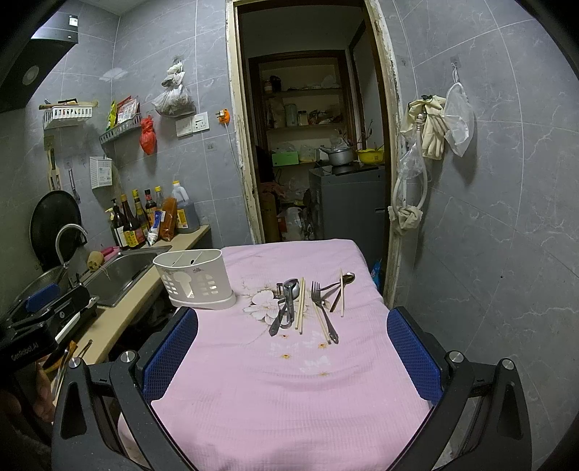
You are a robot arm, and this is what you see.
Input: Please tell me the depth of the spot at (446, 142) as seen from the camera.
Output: Roughly 64.4 centimeters from the viewpoint.
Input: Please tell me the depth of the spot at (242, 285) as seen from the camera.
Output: Roughly 56.2 centimeters from the viewpoint.
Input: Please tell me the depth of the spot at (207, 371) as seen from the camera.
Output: Roughly 31.9 centimeters from the viewpoint.
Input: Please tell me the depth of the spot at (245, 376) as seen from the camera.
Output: Roughly 31.1 centimeters from the viewpoint.
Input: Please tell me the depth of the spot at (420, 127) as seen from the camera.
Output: Roughly 68.1 centimeters from the viewpoint.
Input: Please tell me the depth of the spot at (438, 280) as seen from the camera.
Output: Roughly 84.9 centimeters from the viewpoint.
